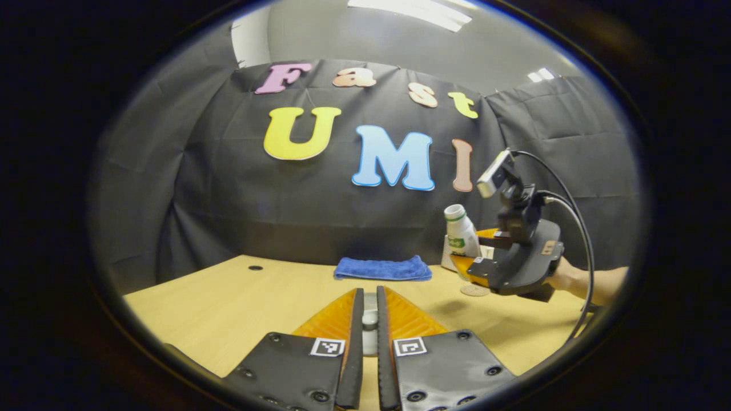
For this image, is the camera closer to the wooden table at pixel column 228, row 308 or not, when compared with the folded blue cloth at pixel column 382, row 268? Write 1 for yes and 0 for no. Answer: 1
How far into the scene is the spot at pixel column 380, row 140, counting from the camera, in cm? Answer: Approximately 76.2cm.
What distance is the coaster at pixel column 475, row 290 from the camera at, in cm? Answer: About 44.3cm from the camera.
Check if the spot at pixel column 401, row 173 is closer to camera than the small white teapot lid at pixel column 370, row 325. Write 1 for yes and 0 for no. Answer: 0
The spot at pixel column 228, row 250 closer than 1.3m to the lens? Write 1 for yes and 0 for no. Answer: 1
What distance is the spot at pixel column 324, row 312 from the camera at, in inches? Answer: The depth is 3.8in.
